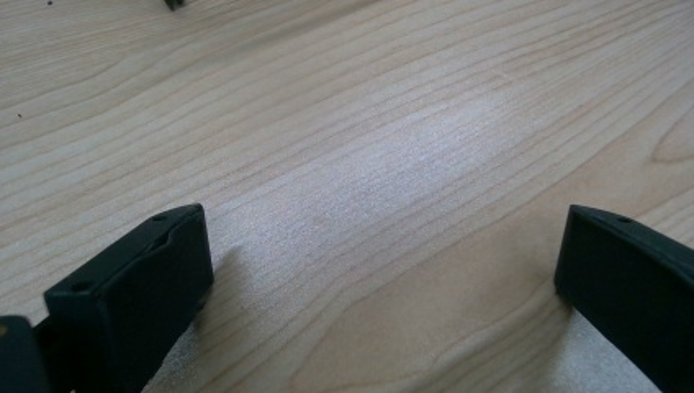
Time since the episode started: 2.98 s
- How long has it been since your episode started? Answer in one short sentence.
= It has been 2.98 s since the episode started.
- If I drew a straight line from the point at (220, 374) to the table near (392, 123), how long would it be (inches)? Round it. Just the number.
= 3
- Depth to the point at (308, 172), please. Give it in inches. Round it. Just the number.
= 4
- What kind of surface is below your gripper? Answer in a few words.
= A light wood-grain surface
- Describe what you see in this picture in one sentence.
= My two black gripper fingers are over a mostly bare, light wood-grain surface, with a small dark object partly visible at the top edge.
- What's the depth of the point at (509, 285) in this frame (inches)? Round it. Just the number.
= 4
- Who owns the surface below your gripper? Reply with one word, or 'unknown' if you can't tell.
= Unknown
